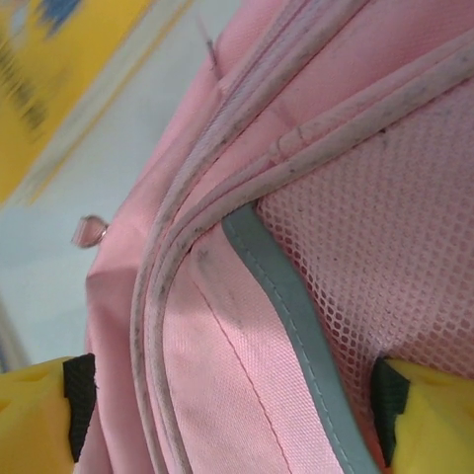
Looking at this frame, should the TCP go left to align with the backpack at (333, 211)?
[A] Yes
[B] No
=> [B] No
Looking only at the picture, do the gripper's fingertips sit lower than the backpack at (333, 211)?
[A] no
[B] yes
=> [B] yes
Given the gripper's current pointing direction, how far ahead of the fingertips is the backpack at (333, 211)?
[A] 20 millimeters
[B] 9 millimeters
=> [B] 9 millimeters
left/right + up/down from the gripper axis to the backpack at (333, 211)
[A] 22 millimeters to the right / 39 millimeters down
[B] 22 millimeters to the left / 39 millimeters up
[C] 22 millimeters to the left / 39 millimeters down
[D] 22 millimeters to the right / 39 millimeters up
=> [D] 22 millimeters to the right / 39 millimeters up
